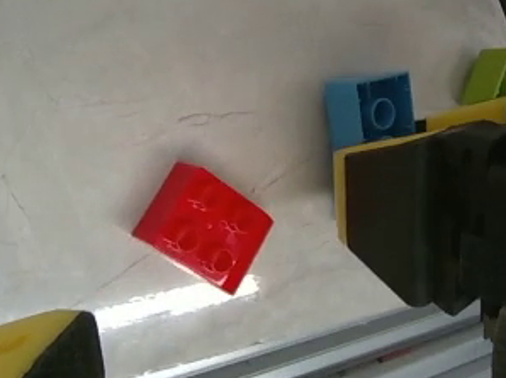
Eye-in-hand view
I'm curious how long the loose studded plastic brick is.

4cm.

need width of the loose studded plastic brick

3cm.

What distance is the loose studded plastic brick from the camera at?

23cm.

